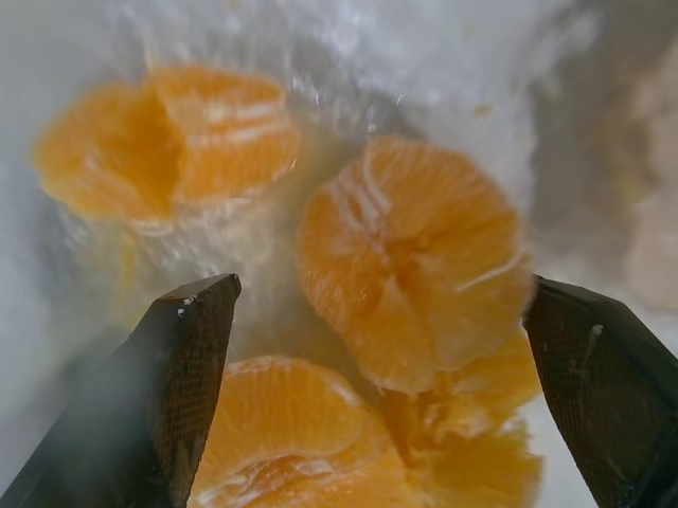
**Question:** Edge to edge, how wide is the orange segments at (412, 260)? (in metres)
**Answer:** 0.050 metres.

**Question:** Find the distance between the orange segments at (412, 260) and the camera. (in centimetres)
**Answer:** 9.6 centimetres.

